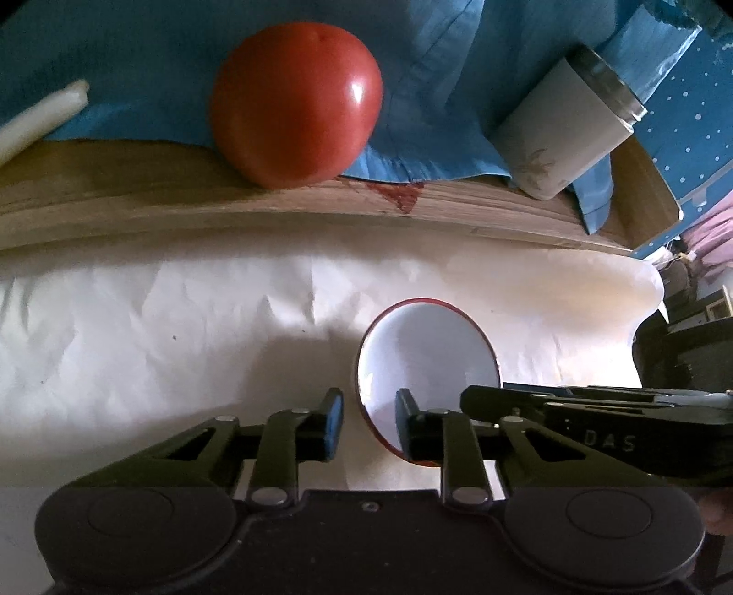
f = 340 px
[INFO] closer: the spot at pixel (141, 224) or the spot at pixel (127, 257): spot at pixel (141, 224)
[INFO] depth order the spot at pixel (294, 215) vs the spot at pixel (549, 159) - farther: spot at pixel (549, 159)
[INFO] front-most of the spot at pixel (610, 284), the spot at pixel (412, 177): spot at pixel (412, 177)
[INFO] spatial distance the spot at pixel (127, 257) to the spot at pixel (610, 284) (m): 0.37
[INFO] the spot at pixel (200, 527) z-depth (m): 0.05
